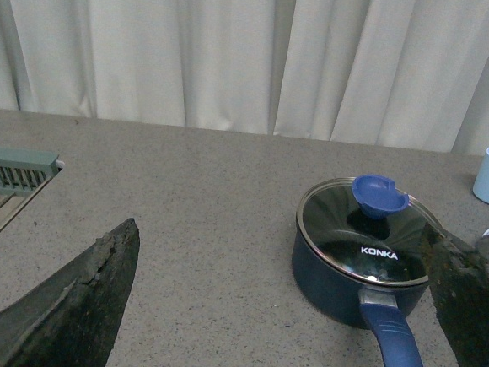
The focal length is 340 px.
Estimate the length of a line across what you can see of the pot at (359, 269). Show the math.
Actual span: about 16.5 cm
Edge pixels: (354, 325), (373, 175)
Span in pixels = sqrt((373 - 354)^2 + (325 - 175)^2) = 151 px
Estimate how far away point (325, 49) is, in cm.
63.1
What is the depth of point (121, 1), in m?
0.610
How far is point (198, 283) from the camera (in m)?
0.401
